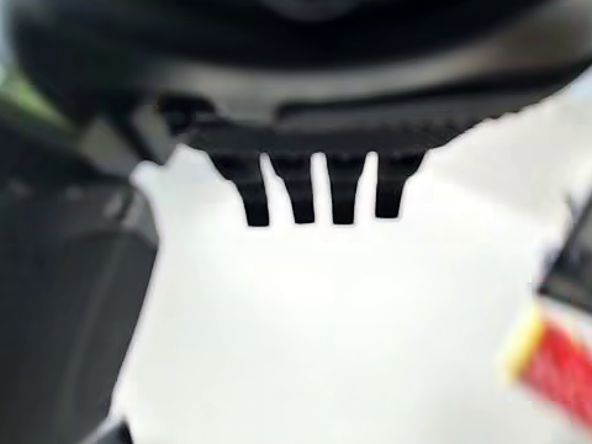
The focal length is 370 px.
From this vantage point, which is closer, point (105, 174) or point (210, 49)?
point (210, 49)

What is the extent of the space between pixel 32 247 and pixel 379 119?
6.1cm

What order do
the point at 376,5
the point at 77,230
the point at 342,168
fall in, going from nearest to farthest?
1. the point at 376,5
2. the point at 77,230
3. the point at 342,168

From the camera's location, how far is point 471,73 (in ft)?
0.184

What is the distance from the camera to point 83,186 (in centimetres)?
6.9

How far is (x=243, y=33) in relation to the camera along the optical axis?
52 mm

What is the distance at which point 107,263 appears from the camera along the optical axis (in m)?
0.076

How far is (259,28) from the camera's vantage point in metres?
0.052

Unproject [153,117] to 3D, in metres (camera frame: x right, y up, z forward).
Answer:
(-0.024, 0.017, 0.066)

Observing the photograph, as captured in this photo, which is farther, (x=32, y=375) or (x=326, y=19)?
(x=32, y=375)

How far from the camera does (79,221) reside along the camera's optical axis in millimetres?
70

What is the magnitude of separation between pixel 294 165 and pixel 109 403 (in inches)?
3.11

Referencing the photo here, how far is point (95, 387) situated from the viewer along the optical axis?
0.082 metres

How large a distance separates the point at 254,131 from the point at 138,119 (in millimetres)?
20

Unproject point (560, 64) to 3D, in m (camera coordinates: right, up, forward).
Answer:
(0.044, 0.026, 0.059)

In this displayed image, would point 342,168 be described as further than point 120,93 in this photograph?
Yes

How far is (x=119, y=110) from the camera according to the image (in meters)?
0.063

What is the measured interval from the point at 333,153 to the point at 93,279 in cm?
5.4

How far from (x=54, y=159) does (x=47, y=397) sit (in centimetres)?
4.5

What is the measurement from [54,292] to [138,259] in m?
0.015

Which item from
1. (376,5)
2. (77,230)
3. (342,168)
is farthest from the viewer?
(342,168)

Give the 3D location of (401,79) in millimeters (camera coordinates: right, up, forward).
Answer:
(16, 22, 56)

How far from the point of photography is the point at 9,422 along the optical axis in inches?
2.80
